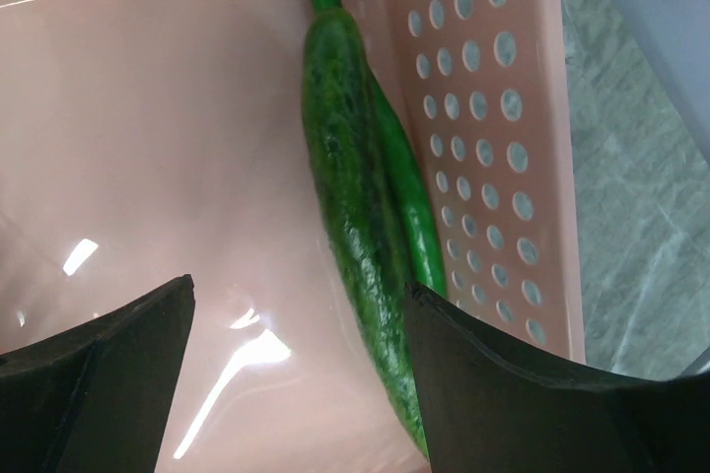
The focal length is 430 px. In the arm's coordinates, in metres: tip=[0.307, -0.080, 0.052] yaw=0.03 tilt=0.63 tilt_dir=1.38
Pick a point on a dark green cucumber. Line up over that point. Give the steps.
Dark green cucumber: at (361, 218)
Going straight down, the gripper lands at: (285, 253)
Error right in the image ≈ 0.025 m
Error up in the image ≈ 0.022 m
Image right, in the arm's axes = (cos(yaw), sin(yaw)) = (cos(0.03), sin(0.03)) = (1.000, 0.030)
Image up, in the arm's axes = (-sin(yaw), cos(yaw)) = (-0.030, 1.000)
Move = error right × image right + error up × image up = 0.025 × (1.000, 0.030) + 0.022 × (-0.030, 1.000) = (0.024, 0.023) m
Target = tip + move = (0.307, -0.080) + (0.024, 0.023) = (0.331, -0.057) m
Distance to move = √(0.024² + 0.023²) = 0.033 m
Already lined up (within 0.02 m)? 0.033 ≥ 0.02, so no
